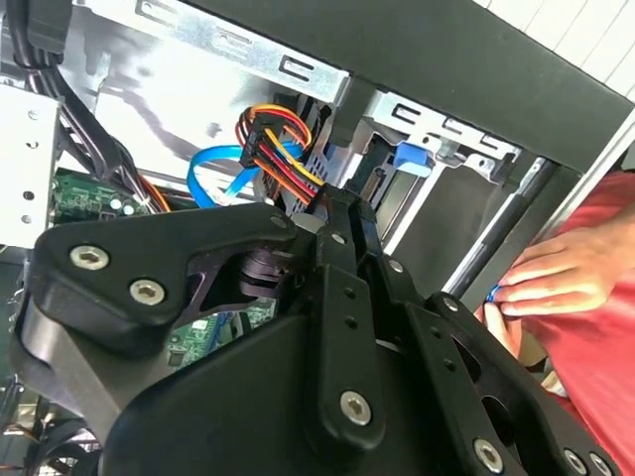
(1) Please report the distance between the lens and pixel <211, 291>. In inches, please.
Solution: 4.1 inches
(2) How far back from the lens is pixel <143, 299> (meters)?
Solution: 0.067 meters
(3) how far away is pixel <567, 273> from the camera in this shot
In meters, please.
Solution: 0.437 meters
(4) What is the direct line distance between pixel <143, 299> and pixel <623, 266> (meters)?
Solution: 0.554 meters
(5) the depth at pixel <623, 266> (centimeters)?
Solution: 45.8 centimeters
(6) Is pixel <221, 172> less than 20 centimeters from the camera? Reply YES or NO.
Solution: NO
